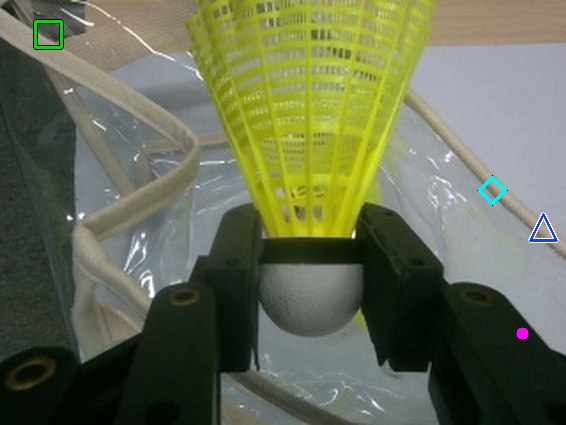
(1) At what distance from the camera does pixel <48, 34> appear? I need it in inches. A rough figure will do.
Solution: 8 inches
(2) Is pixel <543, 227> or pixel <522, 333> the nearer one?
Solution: Pixel <522, 333>
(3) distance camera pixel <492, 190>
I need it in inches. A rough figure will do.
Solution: 13 inches
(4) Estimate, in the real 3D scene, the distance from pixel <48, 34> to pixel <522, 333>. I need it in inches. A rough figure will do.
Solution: 10 inches
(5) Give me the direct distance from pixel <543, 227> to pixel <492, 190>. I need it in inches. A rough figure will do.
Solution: 2 inches
